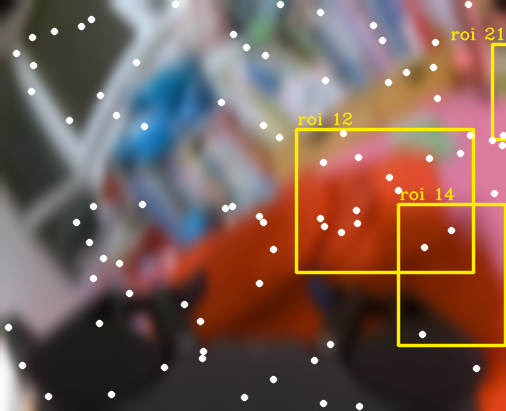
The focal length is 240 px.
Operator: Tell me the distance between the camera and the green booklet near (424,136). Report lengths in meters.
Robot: It's about 0.273 m away.
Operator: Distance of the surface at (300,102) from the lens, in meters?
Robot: About 0.406 m.
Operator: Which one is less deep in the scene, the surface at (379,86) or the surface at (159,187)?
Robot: The closer one is the surface at (379,86).
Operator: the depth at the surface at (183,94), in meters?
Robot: It's 0.490 m away.
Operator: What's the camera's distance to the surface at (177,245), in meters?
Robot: That's 0.669 m.
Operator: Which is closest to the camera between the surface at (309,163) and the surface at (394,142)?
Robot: Looks like the surface at (394,142).
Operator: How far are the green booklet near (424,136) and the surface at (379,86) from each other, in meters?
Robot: The distance is about 0.149 m.
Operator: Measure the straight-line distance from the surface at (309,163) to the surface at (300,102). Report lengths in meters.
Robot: The distance is about 0.124 m.
